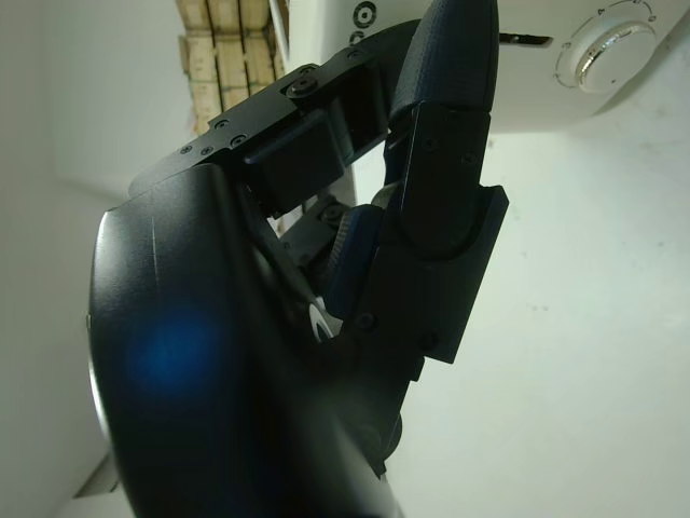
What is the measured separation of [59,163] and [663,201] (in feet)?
10.71

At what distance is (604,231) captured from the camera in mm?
174

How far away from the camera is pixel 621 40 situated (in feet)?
0.37

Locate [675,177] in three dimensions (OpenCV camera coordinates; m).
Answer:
(0.152, -0.033, 0.139)

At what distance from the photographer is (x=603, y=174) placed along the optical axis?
0.561ft

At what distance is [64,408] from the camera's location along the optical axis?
236.0 centimetres

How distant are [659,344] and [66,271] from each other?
10.476 feet

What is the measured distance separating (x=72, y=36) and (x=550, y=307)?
3364mm

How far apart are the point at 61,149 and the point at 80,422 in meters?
2.13

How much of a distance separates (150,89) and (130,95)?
19.2 centimetres

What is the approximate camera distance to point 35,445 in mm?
2149

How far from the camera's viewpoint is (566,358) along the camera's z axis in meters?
0.20

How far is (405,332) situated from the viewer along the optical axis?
0.07 metres

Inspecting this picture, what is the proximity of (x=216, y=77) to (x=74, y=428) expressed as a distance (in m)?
3.35

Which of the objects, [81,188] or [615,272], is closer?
[615,272]

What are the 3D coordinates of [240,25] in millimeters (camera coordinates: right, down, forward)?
(-892, -2093, 2967)

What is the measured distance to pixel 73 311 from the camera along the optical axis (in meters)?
2.47

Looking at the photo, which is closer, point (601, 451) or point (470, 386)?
point (601, 451)

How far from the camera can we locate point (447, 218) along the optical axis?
0.07 m

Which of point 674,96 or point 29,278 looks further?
point 29,278

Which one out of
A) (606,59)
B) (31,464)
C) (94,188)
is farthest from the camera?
(94,188)

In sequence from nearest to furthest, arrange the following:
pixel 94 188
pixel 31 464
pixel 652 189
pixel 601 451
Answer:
pixel 652 189 → pixel 601 451 → pixel 31 464 → pixel 94 188

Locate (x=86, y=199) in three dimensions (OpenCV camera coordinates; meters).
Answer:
(-2.044, -0.419, 2.603)
